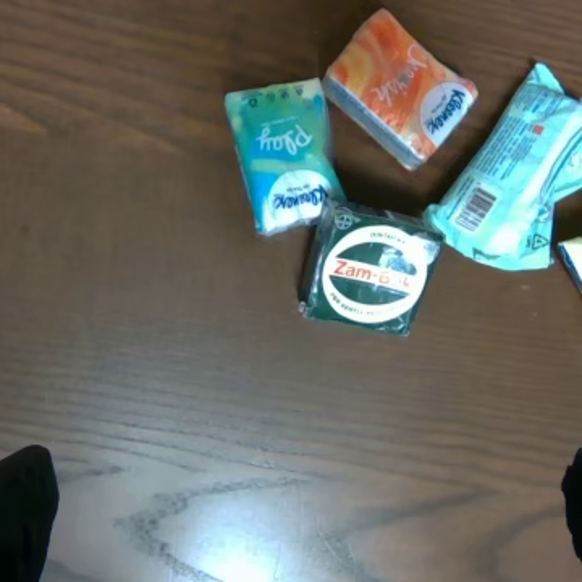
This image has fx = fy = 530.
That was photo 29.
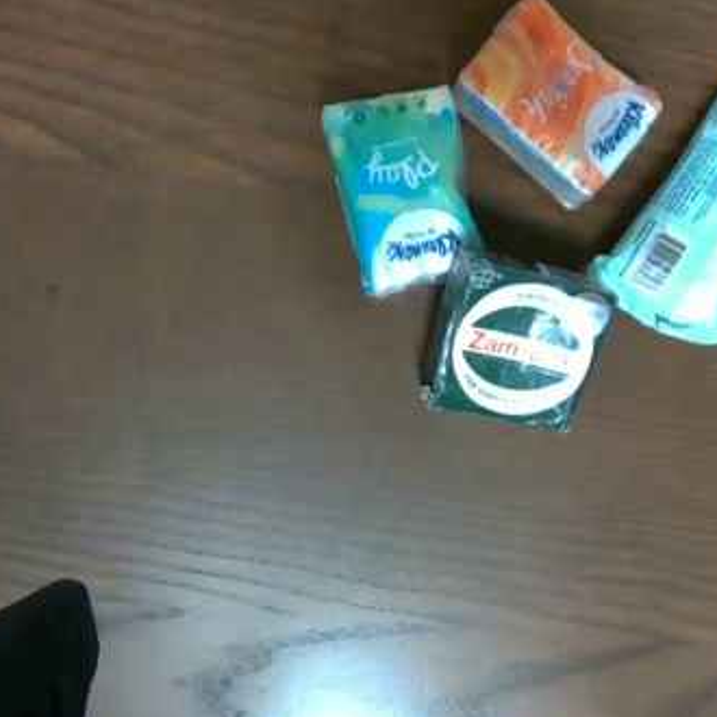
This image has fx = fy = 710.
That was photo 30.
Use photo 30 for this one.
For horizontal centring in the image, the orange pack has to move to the left.
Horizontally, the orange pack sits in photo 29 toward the right.
